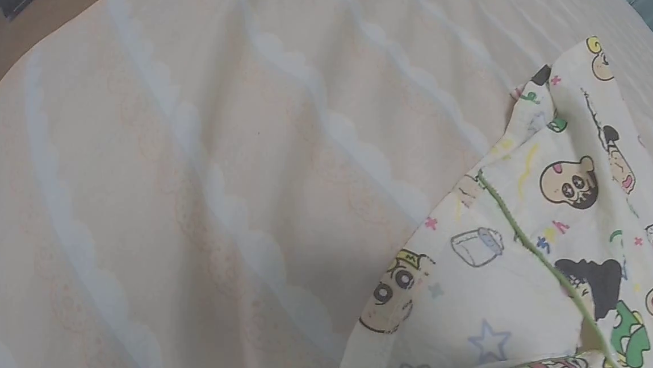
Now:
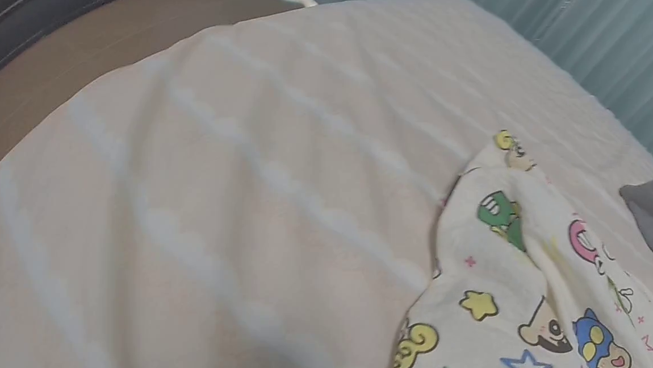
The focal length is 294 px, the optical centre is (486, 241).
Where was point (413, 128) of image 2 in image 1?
[499, 31]
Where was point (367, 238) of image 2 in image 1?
[442, 96]
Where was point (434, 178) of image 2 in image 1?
[511, 73]
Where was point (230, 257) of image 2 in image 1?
[320, 76]
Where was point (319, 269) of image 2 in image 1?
[395, 105]
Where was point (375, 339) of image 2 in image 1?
[431, 171]
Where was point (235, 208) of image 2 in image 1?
[333, 44]
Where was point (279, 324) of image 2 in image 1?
[350, 133]
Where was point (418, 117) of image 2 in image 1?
[505, 24]
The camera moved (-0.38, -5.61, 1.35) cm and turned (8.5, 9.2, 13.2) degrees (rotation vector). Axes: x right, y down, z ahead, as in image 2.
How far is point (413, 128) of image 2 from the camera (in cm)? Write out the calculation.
Match in image 1: (499, 31)
Lens distortion: too large to triangulate
Depth by eye ~ 26.8 cm
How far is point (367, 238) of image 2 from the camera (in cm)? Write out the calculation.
Match in image 1: (442, 96)
Lens distortion: too large to triangulate
Depth by eye ~ 17.7 cm
